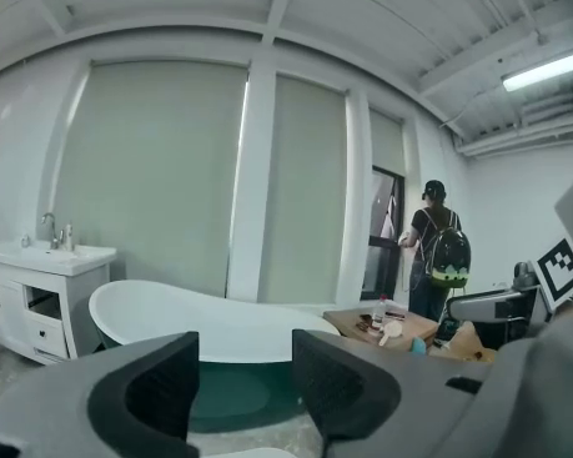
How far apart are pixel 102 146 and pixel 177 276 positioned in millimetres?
1234

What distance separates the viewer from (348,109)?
1.793m

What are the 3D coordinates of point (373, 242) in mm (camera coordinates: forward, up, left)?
(2072, -143, -973)

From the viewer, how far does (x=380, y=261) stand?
2242mm

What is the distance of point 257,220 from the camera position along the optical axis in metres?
1.323

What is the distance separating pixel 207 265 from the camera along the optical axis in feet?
4.257

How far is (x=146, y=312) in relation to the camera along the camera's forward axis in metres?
0.843

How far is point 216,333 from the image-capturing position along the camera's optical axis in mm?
1063

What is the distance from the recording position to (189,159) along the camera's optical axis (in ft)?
4.126

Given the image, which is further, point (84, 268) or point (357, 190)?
point (357, 190)

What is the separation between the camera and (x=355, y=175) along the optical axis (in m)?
1.707

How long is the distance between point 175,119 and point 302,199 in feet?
4.063

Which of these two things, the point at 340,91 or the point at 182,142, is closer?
the point at 182,142

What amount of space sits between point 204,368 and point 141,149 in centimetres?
151.9

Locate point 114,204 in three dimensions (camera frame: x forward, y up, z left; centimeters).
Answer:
(103.8, 21.3, 126.4)

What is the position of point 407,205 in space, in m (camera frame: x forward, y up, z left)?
(2.124, 0.286, -1.432)

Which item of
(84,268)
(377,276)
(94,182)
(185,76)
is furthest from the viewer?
(377,276)

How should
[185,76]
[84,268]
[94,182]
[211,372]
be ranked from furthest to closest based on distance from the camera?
[185,76] > [94,182] > [84,268] > [211,372]

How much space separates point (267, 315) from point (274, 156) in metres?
1.238

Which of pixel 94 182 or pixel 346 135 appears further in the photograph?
pixel 346 135

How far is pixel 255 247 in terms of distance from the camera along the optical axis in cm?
130.6

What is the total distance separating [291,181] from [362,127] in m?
0.867

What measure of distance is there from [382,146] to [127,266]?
273.7 centimetres
